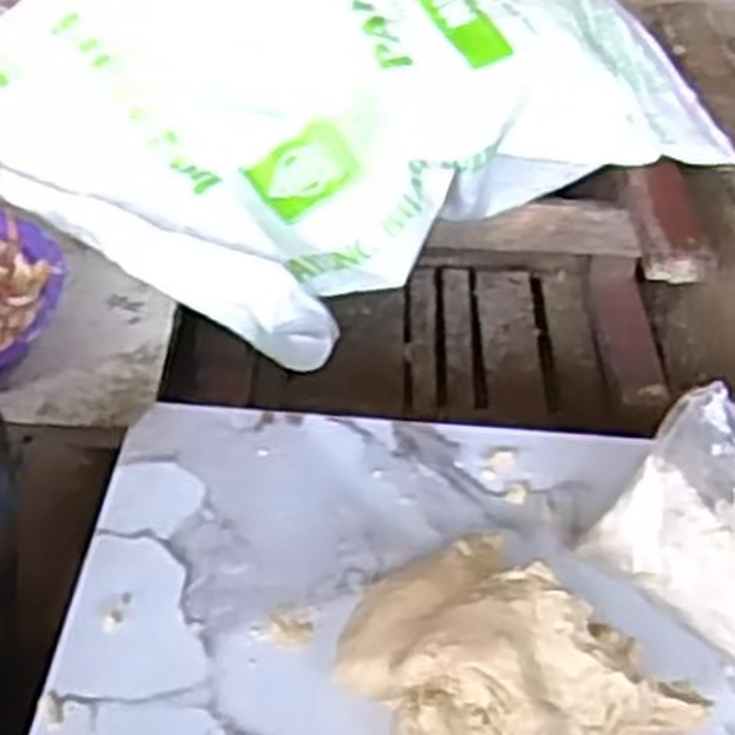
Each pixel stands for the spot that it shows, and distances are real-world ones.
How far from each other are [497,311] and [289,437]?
2.274ft

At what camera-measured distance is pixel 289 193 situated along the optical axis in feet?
3.331

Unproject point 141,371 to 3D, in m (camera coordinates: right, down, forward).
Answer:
(-0.181, 0.002, 0.944)

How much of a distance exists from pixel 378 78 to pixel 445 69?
0.059 meters

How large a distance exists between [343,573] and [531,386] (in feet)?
2.154

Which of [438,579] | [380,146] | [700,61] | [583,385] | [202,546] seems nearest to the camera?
[438,579]

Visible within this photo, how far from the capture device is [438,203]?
39.68 inches

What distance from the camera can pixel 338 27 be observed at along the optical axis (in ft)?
3.277

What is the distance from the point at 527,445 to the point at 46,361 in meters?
0.490

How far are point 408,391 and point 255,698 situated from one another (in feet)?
2.242

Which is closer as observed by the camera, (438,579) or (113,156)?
(438,579)

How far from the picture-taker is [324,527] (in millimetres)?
586

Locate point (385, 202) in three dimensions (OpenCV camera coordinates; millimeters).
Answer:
(15, -145, 997)

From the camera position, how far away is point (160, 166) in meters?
1.003

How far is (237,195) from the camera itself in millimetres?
989

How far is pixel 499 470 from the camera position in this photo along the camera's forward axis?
2.011 feet

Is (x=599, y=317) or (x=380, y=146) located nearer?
(x=380, y=146)

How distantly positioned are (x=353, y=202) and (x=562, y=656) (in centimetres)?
60.8

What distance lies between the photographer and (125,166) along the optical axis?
995mm

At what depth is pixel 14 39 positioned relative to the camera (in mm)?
999

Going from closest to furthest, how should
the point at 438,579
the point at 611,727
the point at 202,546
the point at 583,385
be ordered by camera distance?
the point at 611,727 → the point at 438,579 → the point at 202,546 → the point at 583,385

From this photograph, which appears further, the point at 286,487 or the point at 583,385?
the point at 583,385

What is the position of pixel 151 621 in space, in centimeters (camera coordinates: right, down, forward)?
(-9.8, 11.5, 54.4)
